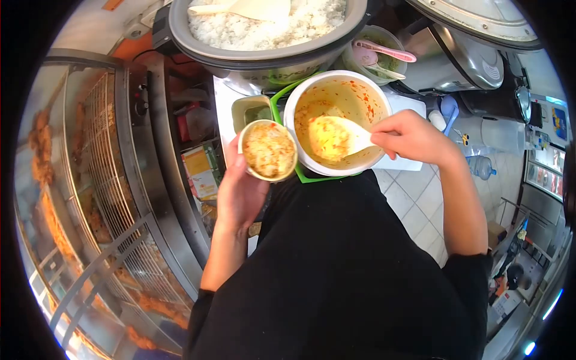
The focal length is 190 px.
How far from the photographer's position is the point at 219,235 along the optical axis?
28.7 cm

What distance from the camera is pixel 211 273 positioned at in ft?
1.06

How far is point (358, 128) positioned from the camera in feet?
0.93

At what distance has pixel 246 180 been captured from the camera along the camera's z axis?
27.8cm

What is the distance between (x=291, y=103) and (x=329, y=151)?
11.6 cm

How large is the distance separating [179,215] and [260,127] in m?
0.55

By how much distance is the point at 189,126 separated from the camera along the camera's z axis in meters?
1.06

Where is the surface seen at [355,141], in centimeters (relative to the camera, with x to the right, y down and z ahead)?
(9.5, -7.6, 28.9)

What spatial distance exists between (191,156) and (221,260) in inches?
40.86

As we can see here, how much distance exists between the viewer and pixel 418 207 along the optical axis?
1.68 meters

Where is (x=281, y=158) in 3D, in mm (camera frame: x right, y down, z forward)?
(-23, -42, 267)

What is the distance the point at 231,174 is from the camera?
23.2 centimetres

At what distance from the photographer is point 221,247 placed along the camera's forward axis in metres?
0.29

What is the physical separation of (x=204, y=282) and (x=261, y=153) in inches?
12.24

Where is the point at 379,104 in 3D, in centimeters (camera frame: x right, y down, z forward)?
(17.6, -17.8, 34.1)

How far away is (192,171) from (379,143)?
47.91 inches

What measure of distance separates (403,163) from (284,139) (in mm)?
599

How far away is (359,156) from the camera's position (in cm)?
39.6
